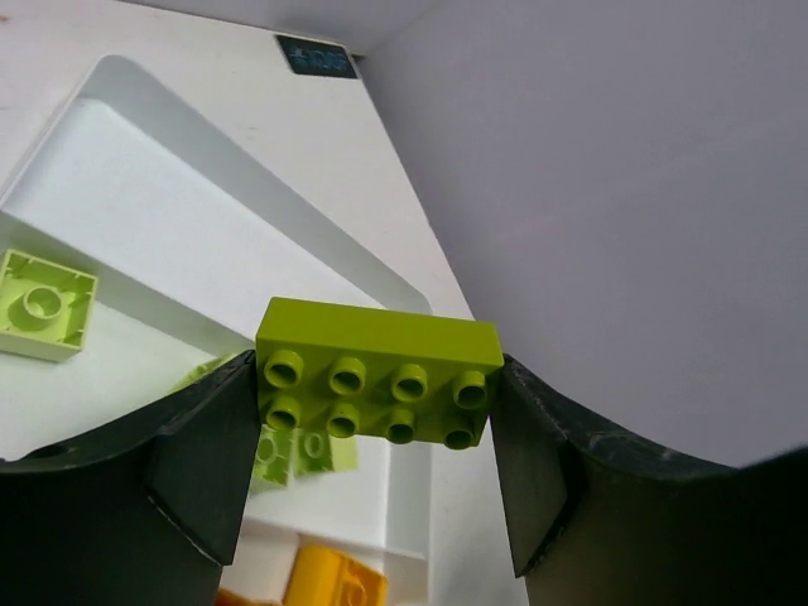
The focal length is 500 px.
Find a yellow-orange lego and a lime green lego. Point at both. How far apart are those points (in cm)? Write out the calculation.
Yellow-orange lego: at (326, 577), depth ≈ 24.8 cm
Lime green lego: at (399, 378), depth ≈ 12.3 cm
Offset in the image plane ≈ 12.4 cm
Depth offset = 24.8 − 12.3 = 12.5 cm
Total distance = √(offset in the image plane² + depth offset²) = √(12.4² + 12.5²) = 17.6 cm
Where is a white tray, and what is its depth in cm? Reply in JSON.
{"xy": [133, 195], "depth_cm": 24.8}
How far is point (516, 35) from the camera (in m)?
0.47
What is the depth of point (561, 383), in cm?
57.4
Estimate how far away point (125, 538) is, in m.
0.07
